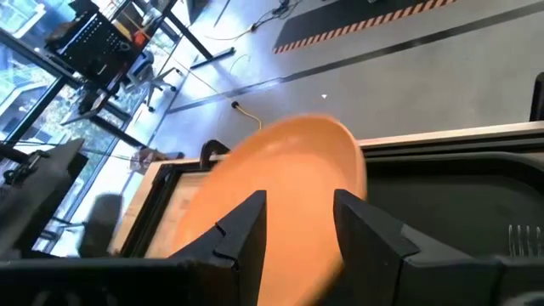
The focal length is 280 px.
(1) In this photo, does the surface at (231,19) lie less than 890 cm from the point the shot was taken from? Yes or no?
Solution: yes
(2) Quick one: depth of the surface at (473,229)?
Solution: 30.4 cm
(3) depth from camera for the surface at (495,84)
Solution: 126.1 cm
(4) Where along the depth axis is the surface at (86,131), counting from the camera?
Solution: 318.8 cm
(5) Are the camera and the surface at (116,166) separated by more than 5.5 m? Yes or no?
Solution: no
